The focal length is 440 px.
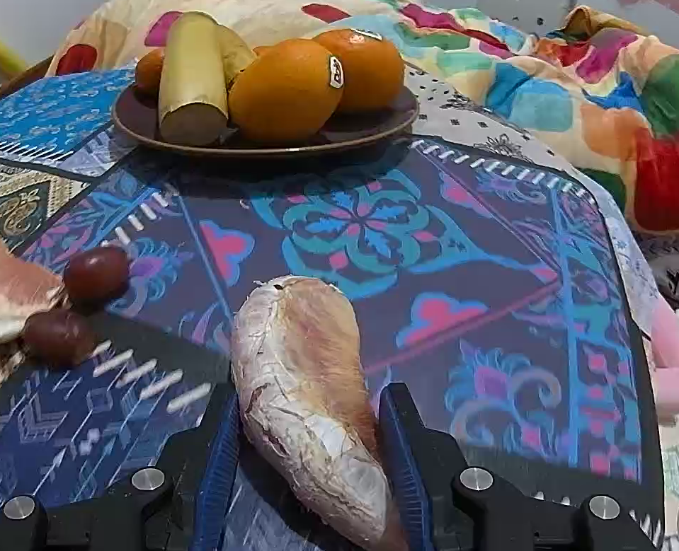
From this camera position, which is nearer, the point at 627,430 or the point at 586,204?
the point at 627,430

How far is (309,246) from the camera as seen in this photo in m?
0.181

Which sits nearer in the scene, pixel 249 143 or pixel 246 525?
pixel 246 525

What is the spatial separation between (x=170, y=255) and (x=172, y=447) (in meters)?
0.100

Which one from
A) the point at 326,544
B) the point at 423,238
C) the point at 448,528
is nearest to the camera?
the point at 448,528

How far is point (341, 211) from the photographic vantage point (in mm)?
201

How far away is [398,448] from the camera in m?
0.091

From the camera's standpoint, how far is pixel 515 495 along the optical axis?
0.232ft

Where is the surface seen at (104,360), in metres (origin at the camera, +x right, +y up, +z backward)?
(-0.076, -0.027, -0.127)

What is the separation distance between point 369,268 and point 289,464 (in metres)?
0.098

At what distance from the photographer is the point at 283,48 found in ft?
0.643

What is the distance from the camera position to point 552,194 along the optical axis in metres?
0.235

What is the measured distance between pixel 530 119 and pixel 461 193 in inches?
12.94

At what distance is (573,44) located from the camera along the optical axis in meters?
0.830

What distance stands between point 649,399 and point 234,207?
199 mm

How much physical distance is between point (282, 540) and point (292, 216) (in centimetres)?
13.5

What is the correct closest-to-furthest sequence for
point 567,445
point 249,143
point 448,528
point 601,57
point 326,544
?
point 448,528
point 326,544
point 567,445
point 249,143
point 601,57

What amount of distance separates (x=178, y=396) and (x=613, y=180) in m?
0.506

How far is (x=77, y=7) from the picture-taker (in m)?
1.175

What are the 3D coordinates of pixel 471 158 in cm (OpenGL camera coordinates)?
(8.3, 7.3, -25.7)

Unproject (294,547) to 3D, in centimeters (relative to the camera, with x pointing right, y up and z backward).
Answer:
(-1.0, -6.9, -9.6)

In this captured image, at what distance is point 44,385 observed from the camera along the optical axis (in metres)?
0.115

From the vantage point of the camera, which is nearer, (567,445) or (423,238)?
(567,445)
